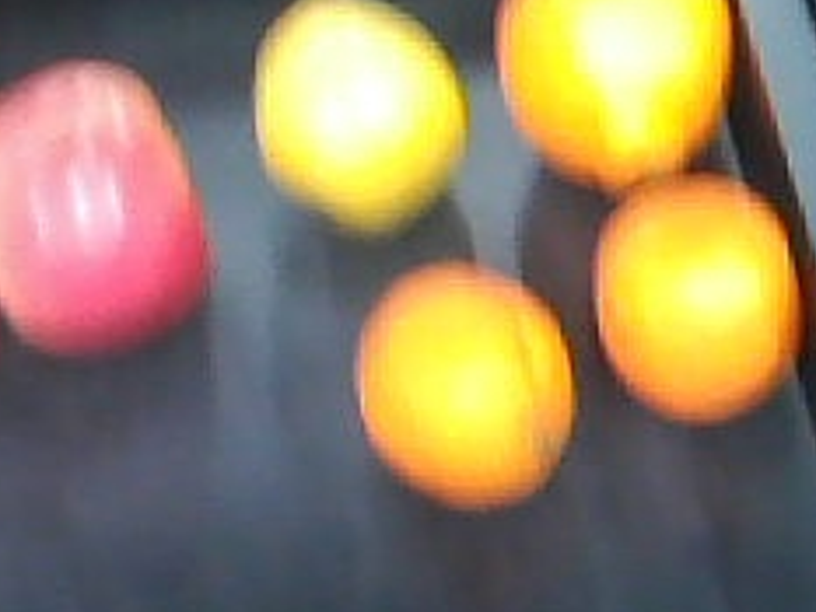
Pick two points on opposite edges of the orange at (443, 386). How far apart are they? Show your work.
True size ≈ 7.3 cm
Opposite edges: (358, 386), (572, 386)
Size in pixels = 572 − 358 = 214 px
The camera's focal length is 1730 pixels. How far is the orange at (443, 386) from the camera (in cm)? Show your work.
Distance = focal length × true size ÷ size in pixels = 1730 × 7.3 ÷ 214 = 59.0 cm
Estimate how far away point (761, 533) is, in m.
0.597
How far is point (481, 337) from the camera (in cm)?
58.1
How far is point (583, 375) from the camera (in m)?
0.646
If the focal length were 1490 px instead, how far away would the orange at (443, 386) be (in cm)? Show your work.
Distance = focal length × true size ÷ size in pixels = 1490 × 7.3 ÷ 214 = 50.8 cm
